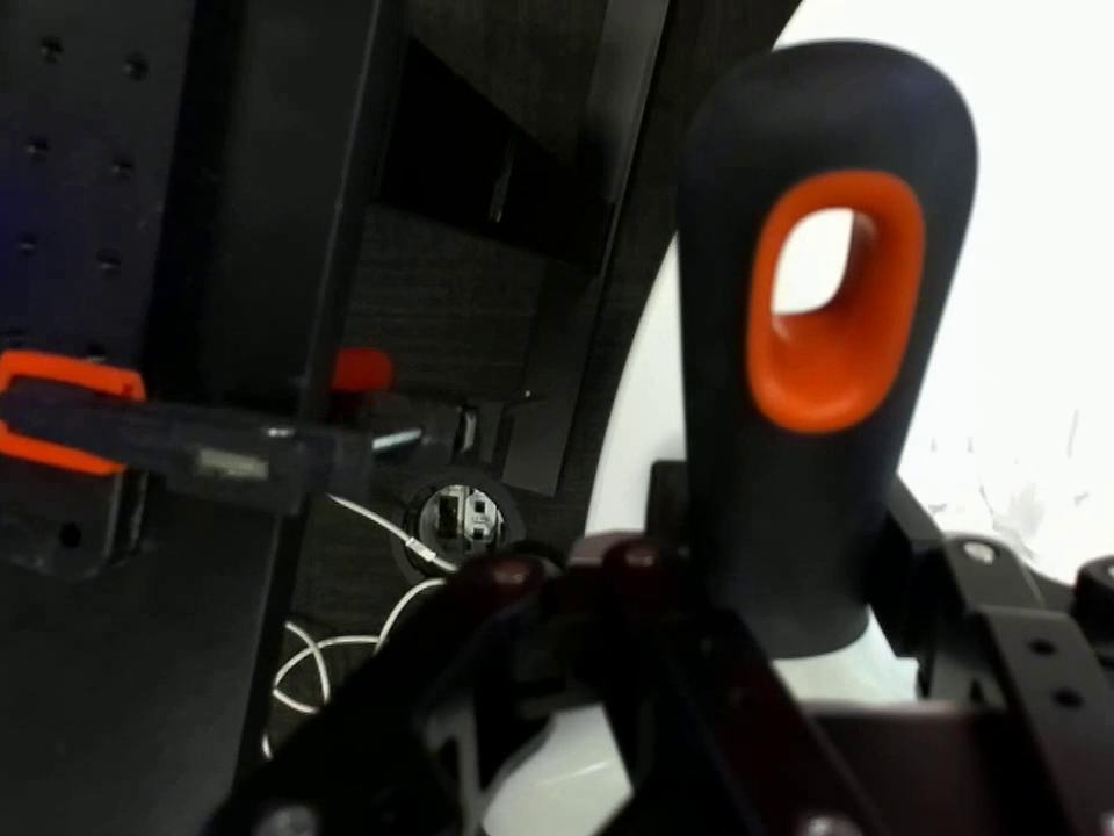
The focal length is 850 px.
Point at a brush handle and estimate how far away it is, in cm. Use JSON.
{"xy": [789, 499], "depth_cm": 12.8}
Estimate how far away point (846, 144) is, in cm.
9.5
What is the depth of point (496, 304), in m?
1.11
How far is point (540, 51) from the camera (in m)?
1.07
